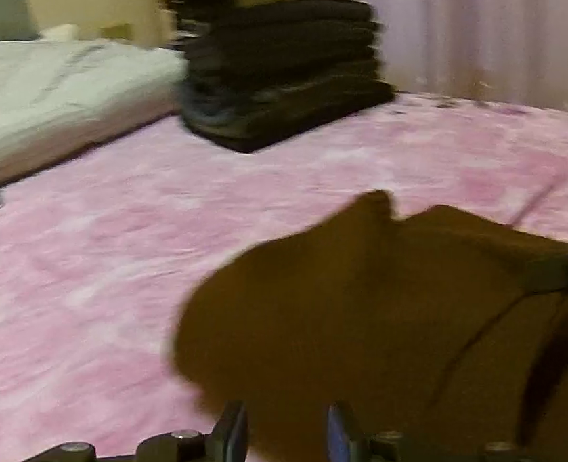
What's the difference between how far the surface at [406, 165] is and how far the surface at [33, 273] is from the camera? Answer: About 12.7cm further away.
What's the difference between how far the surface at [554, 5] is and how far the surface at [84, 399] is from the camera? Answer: About 83.1cm further away.
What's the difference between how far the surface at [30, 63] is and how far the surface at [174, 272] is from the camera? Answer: About 81.9cm further away.
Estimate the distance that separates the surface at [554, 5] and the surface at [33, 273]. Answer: Close to 136.6cm.
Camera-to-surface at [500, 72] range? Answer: It's 134.7cm away.
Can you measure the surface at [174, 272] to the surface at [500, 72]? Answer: Roughly 125.2cm in a straight line.
